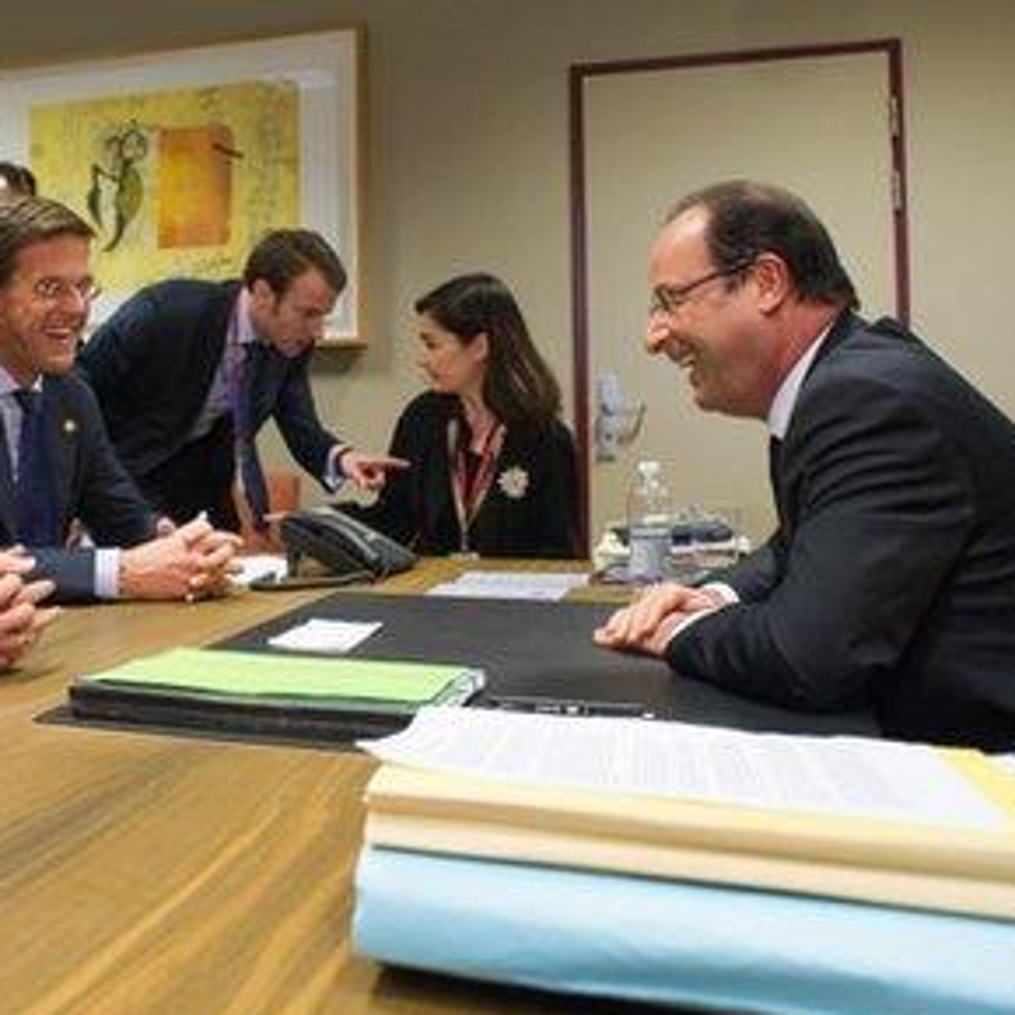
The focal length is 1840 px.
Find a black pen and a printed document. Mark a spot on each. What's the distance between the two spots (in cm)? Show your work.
Black pen: pixel (568, 708), depth ~ 121.7 cm
Printed document: pixel (698, 768), depth ~ 90.9 cm
Gap across the image ~ 1.6 cm
Depth gap = 121.7 - 90.9 = 30.8 cm
Total distance = sqrt(gap across the image**2 + depth gap**2) = sqrt(1.6**2 + 30.8**2) = 30.8 cm
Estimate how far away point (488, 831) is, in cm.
81.6
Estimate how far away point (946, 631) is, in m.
1.377
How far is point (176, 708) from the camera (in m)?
1.229
